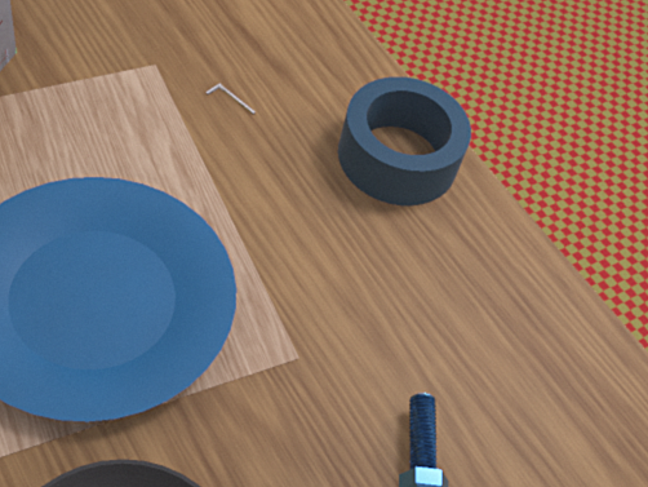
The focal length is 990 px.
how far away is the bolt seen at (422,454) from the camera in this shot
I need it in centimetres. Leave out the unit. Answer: 70.9
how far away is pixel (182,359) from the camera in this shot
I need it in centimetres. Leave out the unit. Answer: 73.4
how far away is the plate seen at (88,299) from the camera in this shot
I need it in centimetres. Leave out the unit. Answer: 76.1
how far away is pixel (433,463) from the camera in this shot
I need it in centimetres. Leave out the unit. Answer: 70.9
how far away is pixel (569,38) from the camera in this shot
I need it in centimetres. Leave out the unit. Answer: 218.3
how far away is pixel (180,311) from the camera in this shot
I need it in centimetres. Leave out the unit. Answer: 76.5
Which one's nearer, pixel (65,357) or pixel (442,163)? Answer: pixel (65,357)
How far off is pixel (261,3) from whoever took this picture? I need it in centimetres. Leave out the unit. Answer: 99.8
